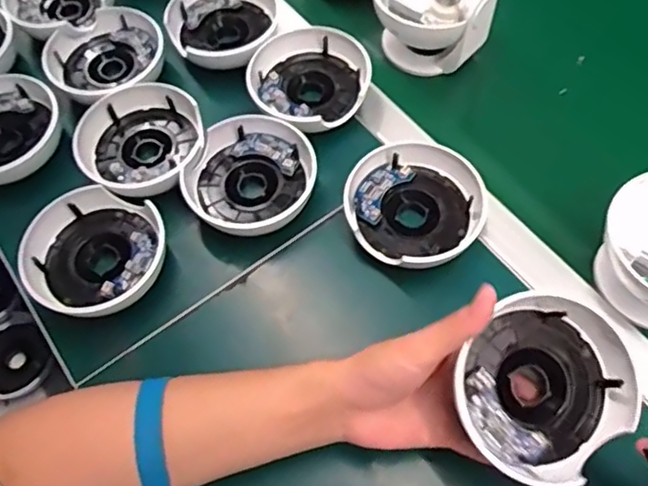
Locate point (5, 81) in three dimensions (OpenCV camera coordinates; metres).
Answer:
(-0.310, -0.158, 0.586)

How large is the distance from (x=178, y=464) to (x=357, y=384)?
13.6 cm

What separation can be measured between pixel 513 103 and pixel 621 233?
17.36 inches

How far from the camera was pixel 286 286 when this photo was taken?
51.9cm

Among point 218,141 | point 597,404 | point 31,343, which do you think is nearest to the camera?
point 597,404

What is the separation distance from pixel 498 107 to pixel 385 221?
1.368ft

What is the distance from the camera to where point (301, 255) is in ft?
1.733

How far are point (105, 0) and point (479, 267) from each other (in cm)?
47.4

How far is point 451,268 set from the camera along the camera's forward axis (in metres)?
0.501

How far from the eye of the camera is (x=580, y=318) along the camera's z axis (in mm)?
388

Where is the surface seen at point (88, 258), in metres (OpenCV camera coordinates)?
(-0.204, 0.014, 0.521)

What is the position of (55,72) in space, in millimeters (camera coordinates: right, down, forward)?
(-274, -174, 612)

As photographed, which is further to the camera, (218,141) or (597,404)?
(218,141)

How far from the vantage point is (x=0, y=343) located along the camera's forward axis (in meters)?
0.808

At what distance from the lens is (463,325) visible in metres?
0.367

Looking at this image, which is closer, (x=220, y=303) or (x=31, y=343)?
(x=220, y=303)

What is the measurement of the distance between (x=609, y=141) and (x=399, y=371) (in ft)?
1.984

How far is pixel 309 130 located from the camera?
1.838ft

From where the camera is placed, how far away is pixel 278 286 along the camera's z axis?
20.42 inches

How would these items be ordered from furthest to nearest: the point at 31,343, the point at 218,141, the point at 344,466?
the point at 31,343 → the point at 218,141 → the point at 344,466

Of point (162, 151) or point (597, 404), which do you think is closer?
point (597, 404)

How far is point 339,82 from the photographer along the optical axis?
1.978 ft

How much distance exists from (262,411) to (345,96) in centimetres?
32.2
